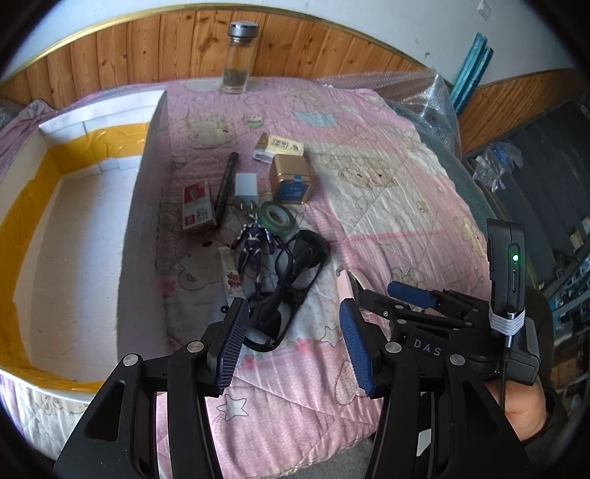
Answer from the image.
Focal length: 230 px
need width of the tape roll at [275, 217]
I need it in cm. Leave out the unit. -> 4.9
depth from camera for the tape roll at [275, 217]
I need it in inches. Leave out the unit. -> 10.9
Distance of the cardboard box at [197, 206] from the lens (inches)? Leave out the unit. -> 9.7
